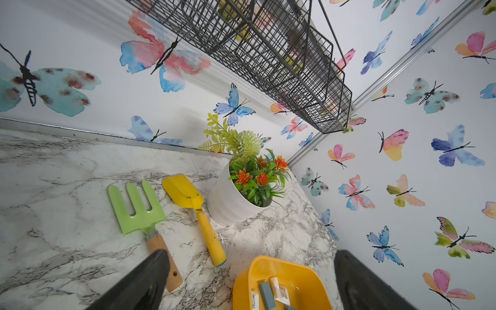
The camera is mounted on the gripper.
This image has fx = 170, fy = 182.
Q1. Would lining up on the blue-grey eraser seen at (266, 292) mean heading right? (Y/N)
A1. Y

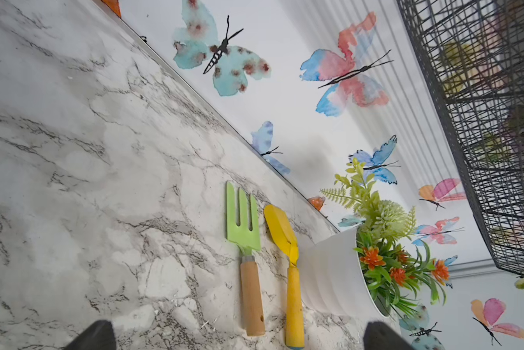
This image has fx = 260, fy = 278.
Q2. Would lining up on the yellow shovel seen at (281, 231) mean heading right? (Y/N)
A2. Y

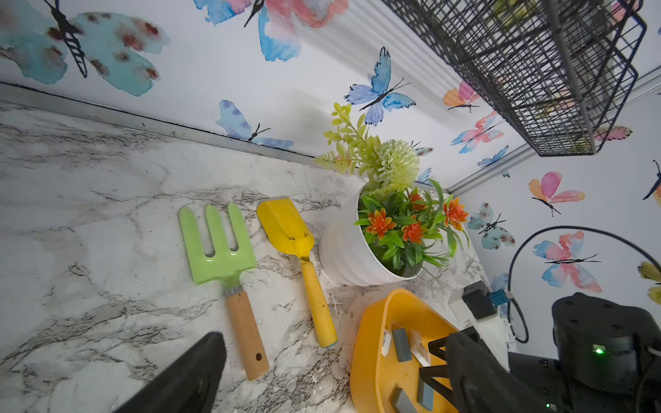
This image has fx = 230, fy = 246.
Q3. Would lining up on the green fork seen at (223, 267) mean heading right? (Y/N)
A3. N

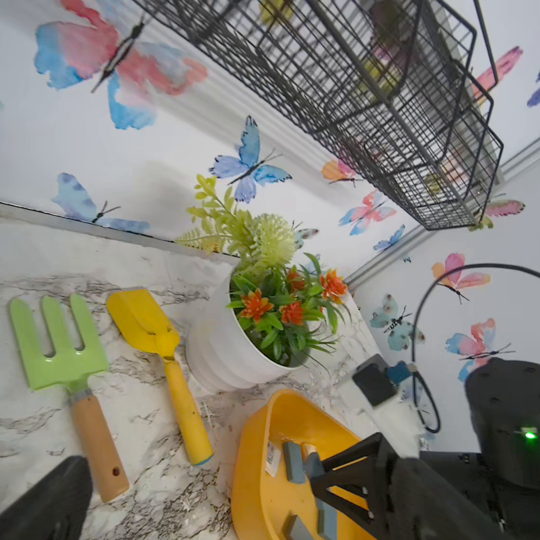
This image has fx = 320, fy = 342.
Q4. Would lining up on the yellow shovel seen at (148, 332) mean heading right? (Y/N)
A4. N

